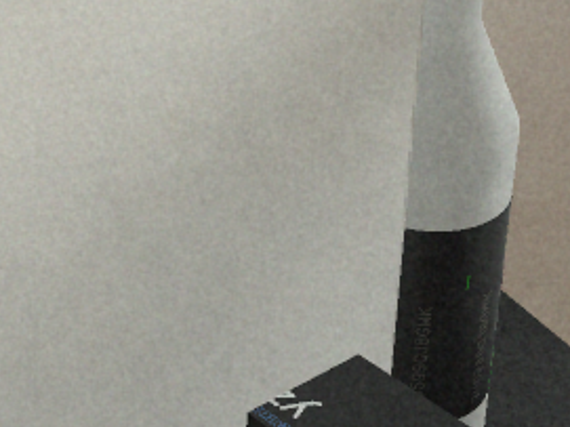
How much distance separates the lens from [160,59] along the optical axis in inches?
39.65

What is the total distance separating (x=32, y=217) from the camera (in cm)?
101.6

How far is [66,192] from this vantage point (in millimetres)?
1018

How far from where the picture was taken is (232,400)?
1.117 meters
